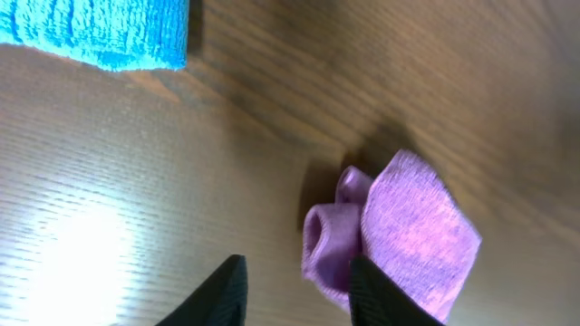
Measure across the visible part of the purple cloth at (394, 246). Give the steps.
Actual span ≈ 13.2 cm
Endpoints: (336, 194), (455, 299)
Span in pixels = sqrt((455 - 336)^2 + (299 - 194)^2) = 159 px
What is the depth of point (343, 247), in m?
0.204
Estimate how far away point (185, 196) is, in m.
0.207
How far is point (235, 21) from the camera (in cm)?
20.4
